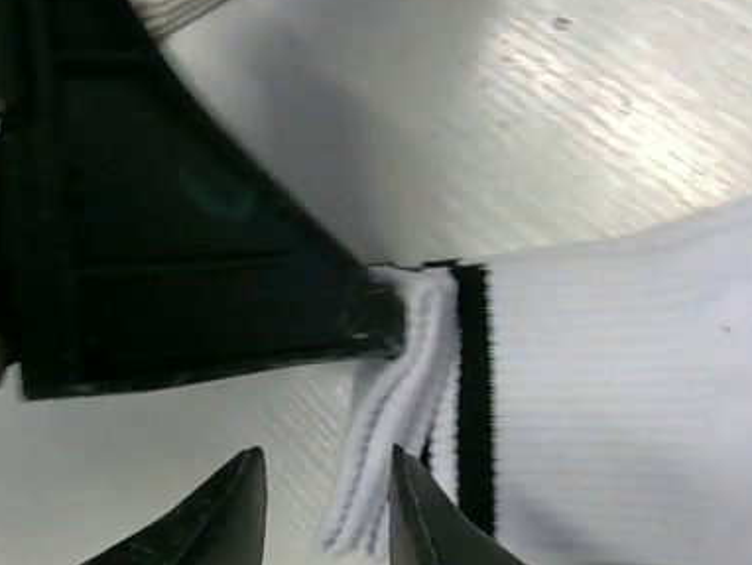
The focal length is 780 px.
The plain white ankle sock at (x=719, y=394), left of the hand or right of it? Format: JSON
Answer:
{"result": "right"}
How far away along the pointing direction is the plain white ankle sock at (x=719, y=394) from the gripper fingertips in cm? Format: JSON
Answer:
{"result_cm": 2.6}
